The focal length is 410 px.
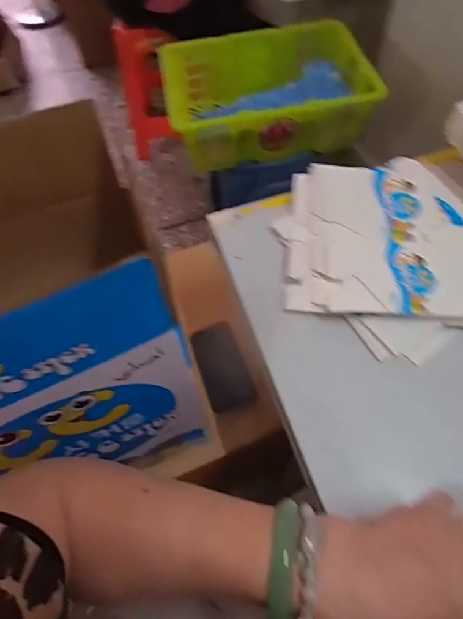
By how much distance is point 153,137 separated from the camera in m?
1.565

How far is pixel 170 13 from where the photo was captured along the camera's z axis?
122.9 cm

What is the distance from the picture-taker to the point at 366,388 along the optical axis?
1.845 feet

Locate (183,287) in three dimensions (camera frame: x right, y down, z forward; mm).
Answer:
(-95, -44, 801)

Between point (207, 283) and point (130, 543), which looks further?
point (207, 283)

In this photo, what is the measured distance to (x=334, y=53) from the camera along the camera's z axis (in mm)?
1046

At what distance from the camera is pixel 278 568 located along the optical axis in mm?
274

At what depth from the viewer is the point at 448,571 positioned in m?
0.279

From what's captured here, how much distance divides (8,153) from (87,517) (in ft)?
1.143

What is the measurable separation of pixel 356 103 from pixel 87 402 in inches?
33.23

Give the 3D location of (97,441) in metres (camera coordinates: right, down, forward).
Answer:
(-0.152, 0.149, 0.473)

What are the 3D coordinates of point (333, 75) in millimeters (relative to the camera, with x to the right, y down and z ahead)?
(262, -604, 1034)

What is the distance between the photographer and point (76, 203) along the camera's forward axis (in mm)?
482

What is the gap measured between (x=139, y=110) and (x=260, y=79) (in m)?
0.594

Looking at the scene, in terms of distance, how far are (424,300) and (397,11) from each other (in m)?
0.952

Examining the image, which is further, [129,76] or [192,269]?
[129,76]

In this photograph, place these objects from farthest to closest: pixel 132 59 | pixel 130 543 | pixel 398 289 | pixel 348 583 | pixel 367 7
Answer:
pixel 132 59 > pixel 367 7 > pixel 398 289 > pixel 130 543 > pixel 348 583

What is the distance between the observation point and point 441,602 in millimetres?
271

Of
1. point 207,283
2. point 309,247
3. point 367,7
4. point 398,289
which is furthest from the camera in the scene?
point 367,7

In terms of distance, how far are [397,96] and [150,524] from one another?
1.231 metres

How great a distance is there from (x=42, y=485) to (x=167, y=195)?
4.667ft

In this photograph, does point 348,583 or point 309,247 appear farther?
point 309,247

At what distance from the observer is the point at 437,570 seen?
11.01 inches
